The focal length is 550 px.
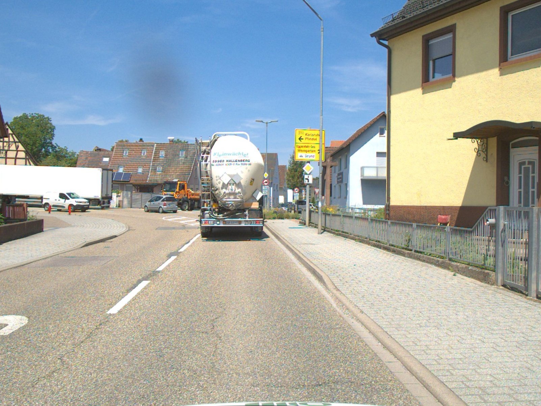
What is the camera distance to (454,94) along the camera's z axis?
16.4m

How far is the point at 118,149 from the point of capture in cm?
7255

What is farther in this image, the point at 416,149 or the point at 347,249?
the point at 416,149

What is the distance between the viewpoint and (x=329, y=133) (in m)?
27.3

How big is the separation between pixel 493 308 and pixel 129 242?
15.5 meters

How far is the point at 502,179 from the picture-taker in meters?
14.9

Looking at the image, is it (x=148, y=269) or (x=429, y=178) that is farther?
(x=429, y=178)

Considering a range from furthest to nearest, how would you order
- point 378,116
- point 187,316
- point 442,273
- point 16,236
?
point 378,116 > point 16,236 > point 442,273 > point 187,316

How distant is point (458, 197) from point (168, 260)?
8.63 meters

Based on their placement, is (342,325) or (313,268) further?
(313,268)

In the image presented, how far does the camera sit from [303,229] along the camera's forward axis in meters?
24.9

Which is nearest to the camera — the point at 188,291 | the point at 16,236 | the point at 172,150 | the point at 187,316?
the point at 187,316

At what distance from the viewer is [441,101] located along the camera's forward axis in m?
16.8

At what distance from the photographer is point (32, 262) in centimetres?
1327

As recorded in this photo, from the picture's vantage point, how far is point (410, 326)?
21.4 ft

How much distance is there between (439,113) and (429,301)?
1017 cm

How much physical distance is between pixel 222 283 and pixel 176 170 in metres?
62.3

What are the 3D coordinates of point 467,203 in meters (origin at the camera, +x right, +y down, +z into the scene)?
(5.71, 0.02, 15.96)

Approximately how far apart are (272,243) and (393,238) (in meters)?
5.46

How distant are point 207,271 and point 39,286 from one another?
135 inches

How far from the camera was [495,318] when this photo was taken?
22.3 ft

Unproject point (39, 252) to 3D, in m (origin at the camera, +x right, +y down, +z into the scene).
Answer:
(-6.55, 1.34, 15.38)

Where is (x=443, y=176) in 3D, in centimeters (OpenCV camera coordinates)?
(526, -77, 1669)
